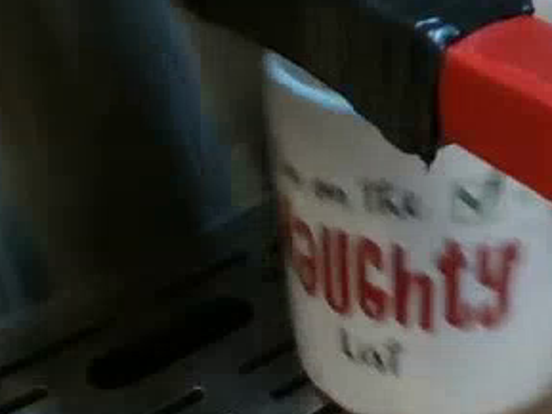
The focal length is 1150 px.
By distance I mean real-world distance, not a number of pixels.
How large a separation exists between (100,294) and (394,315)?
0.378 feet

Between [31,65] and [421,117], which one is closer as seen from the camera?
[421,117]

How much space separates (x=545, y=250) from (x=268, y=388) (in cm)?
9.1

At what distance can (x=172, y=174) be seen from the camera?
0.368 m

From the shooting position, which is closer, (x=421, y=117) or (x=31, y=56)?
(x=421, y=117)

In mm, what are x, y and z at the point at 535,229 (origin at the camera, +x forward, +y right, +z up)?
(261, 59, -5)

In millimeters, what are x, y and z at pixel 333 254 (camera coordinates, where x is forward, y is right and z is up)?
(275, 14, -11)

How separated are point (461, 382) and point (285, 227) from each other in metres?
0.059

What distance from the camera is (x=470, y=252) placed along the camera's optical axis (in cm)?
26.0

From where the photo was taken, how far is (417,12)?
177 millimetres

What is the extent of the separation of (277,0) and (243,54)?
169 millimetres

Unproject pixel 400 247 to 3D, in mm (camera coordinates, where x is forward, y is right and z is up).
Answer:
(263, 28, -9)

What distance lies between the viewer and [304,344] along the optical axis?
309 mm

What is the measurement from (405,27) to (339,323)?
126mm

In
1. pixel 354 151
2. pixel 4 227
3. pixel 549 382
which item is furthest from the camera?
pixel 4 227

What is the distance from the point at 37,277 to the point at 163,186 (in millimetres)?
49

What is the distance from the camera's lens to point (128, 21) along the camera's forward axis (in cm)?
33.5

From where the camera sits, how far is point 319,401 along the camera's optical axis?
30.9 centimetres

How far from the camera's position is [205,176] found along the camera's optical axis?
1.234 ft

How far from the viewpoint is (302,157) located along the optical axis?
0.266 metres

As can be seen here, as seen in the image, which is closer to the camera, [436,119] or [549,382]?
[436,119]

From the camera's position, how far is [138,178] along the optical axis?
35.9cm

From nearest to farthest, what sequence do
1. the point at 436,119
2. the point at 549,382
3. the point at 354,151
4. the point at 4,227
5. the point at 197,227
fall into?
the point at 436,119 → the point at 354,151 → the point at 549,382 → the point at 4,227 → the point at 197,227
